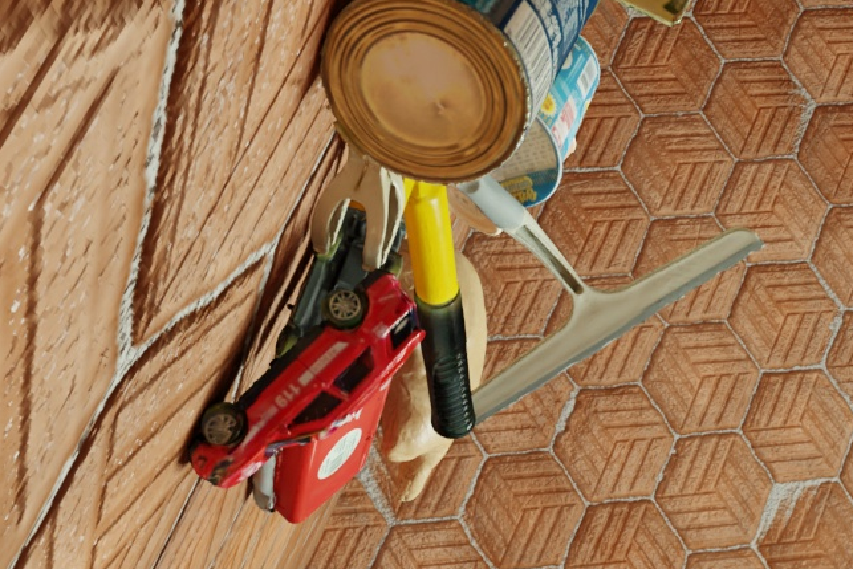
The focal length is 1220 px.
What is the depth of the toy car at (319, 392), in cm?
53.5
